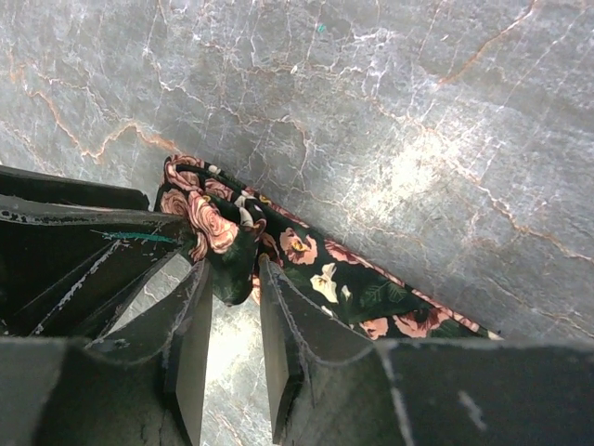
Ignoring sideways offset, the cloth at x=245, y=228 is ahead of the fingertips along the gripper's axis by 1.8 cm.
